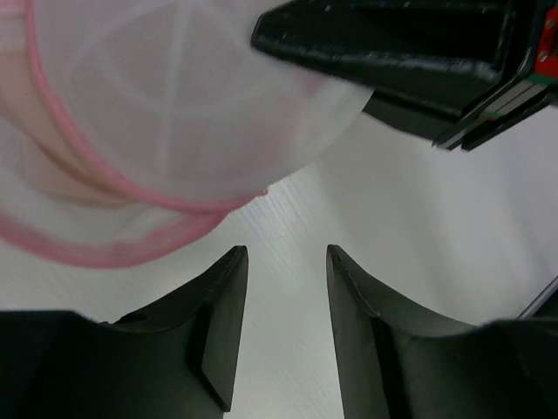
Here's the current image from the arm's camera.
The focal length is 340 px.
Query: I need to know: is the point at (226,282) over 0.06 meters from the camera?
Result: Yep
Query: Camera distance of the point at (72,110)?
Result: Maybe 0.128 meters.
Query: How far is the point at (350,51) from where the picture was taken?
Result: I'd estimate 0.115 meters.
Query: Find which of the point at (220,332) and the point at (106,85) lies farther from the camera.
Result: I'd go with the point at (106,85).
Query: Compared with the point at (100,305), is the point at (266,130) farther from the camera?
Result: Nope
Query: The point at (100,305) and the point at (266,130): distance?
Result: About 0.150 meters, straight-line.
